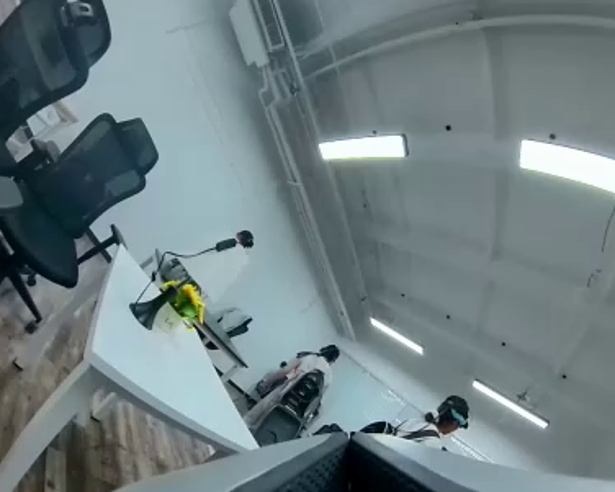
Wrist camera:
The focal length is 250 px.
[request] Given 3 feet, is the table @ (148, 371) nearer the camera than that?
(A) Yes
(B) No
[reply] A
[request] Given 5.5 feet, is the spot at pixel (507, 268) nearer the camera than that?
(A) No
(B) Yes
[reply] A
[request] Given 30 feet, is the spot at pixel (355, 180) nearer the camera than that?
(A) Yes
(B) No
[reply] A
